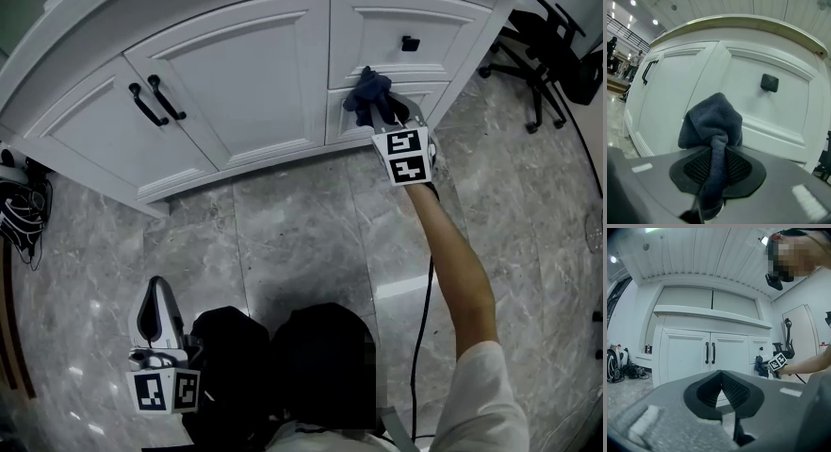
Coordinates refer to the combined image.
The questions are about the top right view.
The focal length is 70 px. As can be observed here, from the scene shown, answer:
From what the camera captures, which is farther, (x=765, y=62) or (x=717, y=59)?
(x=717, y=59)

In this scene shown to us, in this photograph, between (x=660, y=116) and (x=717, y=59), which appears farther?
(x=660, y=116)

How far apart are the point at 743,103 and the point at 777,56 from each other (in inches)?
5.35

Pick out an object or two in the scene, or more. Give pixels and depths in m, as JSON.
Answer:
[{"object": "cloth", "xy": [711, 126], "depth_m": 0.104}, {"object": "black knob", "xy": [769, 82], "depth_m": 0.097}]

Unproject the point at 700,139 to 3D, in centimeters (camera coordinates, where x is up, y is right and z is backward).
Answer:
(-4.4, -2.8, -10.6)

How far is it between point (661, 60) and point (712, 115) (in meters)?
0.327

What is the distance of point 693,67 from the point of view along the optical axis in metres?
0.152

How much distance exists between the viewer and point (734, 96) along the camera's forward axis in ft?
0.407

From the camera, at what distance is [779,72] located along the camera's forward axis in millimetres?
106

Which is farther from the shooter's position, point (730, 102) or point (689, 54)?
point (689, 54)

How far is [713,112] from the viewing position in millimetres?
106

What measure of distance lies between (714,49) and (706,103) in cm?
14.8

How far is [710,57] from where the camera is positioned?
0.144 metres

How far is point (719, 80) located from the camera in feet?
0.435

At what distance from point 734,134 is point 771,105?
0.082 m

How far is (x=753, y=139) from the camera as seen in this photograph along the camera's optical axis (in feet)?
0.349

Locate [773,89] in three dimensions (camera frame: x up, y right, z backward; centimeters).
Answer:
(3.6, 8.8, -9.5)

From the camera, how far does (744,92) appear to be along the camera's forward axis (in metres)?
0.121
